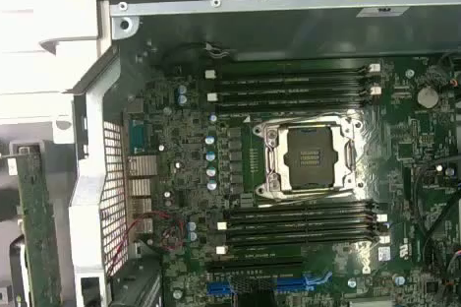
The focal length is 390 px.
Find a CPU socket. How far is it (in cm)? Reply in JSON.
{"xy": [309, 156], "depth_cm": 35.8}
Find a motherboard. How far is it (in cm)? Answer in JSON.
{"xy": [271, 169], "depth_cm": 35.5}
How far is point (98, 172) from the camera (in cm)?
22.1
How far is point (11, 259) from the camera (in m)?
0.292
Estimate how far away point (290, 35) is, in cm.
27.6
